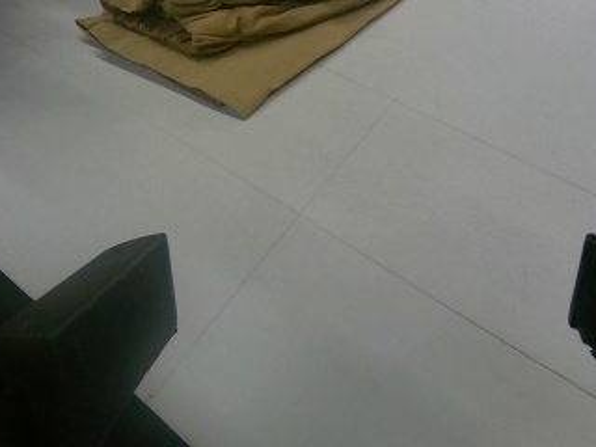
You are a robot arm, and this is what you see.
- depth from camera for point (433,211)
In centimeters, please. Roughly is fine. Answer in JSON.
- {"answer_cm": 20}
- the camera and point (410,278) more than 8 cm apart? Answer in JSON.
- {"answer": true}
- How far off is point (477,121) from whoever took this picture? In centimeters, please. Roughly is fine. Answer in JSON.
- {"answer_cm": 22}
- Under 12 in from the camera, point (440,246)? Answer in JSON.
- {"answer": true}
